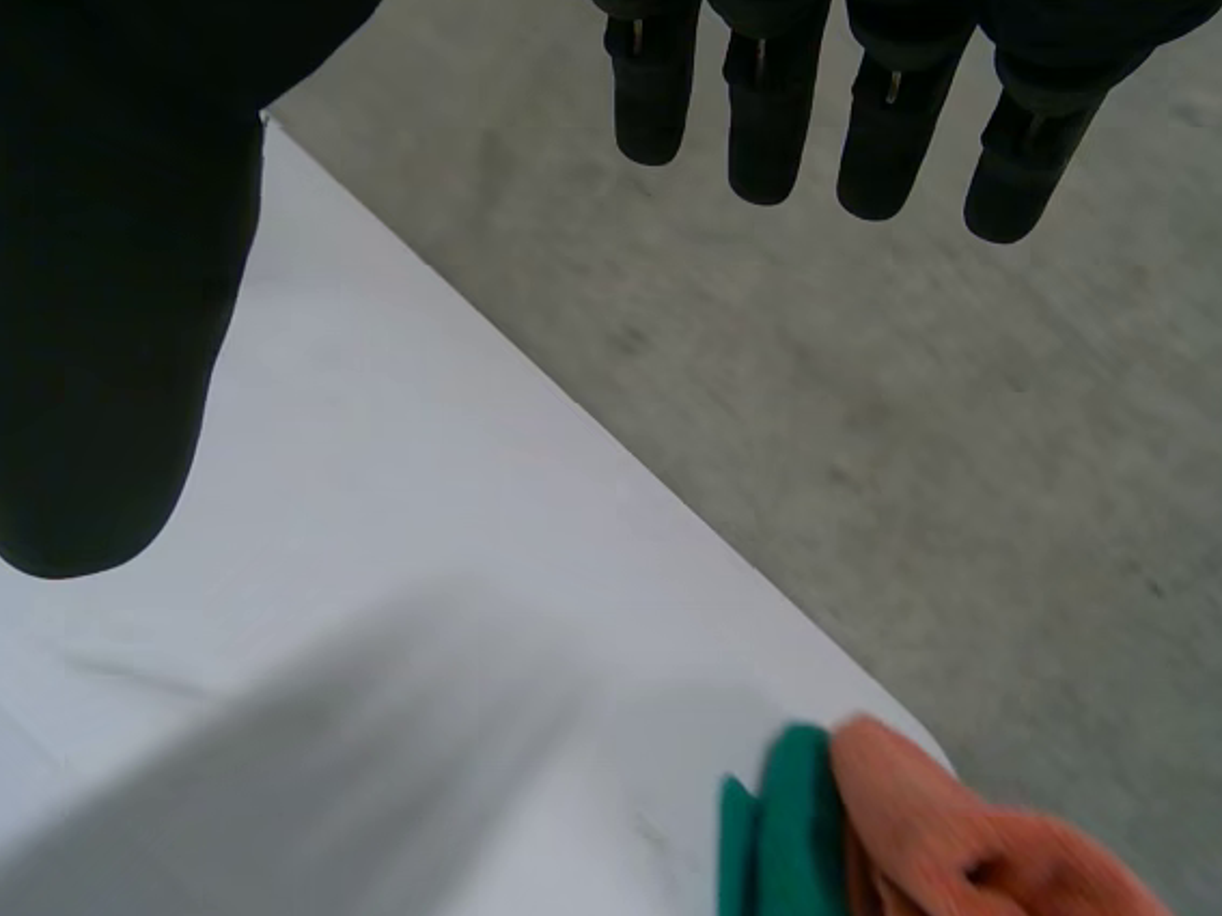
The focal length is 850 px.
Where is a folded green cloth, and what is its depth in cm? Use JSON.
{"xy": [779, 914], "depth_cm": 32.3}
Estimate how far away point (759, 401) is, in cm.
69.6
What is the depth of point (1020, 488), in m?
0.657
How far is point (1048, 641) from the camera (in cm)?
68.0
